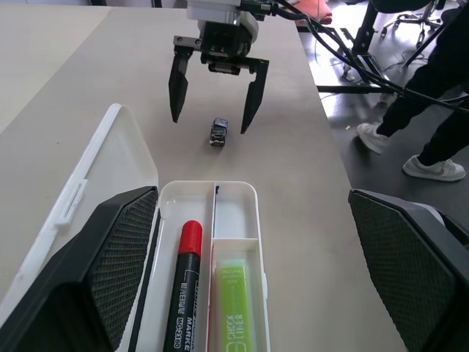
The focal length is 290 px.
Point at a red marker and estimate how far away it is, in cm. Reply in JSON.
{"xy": [183, 308], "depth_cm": 17.6}
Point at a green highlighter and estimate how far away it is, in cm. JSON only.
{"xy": [235, 333], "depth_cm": 16.4}
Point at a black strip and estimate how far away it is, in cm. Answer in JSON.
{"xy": [137, 322], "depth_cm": 17.6}
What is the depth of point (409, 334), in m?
0.07
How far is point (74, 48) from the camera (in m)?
0.46
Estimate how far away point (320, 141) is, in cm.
30.5
